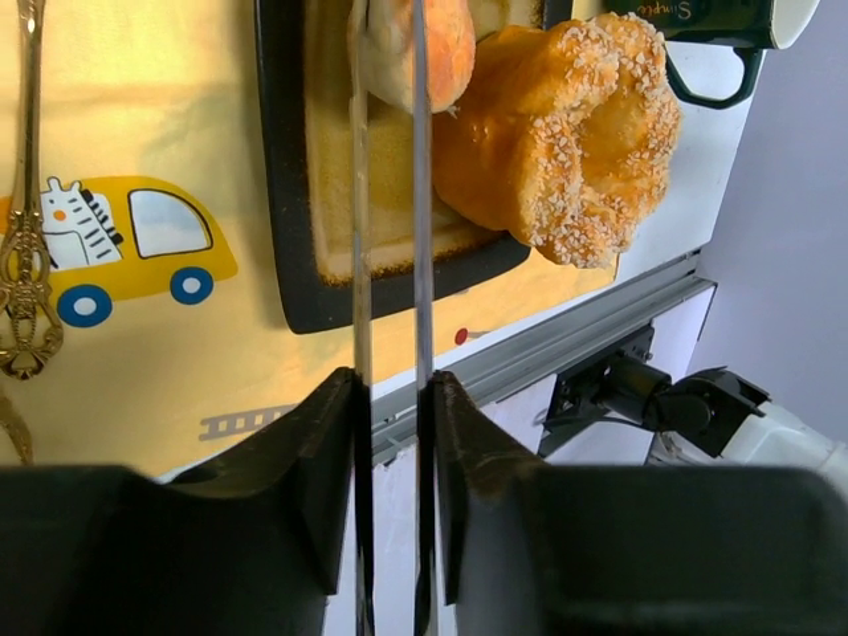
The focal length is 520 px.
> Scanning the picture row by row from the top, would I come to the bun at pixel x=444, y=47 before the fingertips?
yes
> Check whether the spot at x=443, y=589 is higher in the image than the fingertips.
no
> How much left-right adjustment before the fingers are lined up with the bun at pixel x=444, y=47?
right: 0.016 metres
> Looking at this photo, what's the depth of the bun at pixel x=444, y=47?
~0.204 metres
